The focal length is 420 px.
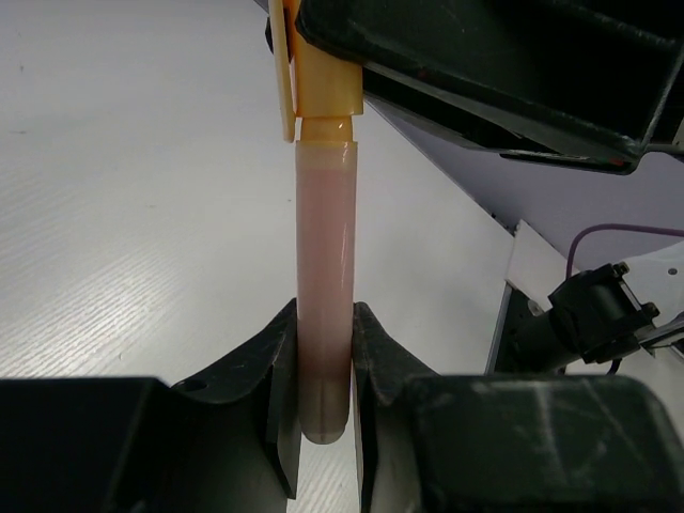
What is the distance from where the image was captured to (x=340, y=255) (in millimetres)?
94

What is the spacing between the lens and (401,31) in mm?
81

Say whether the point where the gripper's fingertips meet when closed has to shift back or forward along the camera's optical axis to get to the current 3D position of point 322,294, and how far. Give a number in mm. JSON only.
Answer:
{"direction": "back", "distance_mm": 53}

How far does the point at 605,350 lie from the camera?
0.40 meters

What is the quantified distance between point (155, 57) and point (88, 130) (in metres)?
0.15

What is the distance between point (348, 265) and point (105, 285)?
0.25 m

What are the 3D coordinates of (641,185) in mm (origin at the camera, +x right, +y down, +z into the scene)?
(442, -115, 616)

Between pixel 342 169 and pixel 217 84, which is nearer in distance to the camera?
pixel 342 169

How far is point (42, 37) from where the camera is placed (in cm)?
38.0

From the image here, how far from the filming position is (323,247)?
92mm

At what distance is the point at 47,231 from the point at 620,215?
73.7 centimetres

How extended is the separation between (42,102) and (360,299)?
32.3 centimetres

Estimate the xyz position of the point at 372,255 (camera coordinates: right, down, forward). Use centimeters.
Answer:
(3.0, -0.7, 45.9)

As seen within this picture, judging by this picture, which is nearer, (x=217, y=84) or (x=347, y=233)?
(x=347, y=233)

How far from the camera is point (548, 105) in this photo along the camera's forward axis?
0.09 meters

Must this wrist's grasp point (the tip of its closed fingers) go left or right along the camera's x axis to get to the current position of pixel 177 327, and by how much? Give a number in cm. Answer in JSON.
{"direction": "left", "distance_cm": 11.4}

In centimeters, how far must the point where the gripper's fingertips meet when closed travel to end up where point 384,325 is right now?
26.8

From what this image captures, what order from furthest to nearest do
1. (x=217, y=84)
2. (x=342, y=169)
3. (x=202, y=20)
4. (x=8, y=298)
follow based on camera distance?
(x=202, y=20) → (x=217, y=84) → (x=8, y=298) → (x=342, y=169)

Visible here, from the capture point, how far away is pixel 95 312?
0.901 ft

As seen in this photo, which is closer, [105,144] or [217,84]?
[105,144]

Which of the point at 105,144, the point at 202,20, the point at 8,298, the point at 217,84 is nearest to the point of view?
the point at 8,298

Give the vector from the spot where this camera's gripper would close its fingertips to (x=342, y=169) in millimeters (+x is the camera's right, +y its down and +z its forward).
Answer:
(5, -36, -62)

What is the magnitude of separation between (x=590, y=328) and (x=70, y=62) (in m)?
0.55

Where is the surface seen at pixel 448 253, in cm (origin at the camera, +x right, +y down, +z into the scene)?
(13.4, -1.1, 54.4)

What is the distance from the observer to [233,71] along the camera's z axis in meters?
0.51

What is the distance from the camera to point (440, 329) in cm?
45.3

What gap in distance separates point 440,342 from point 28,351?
13.80 inches
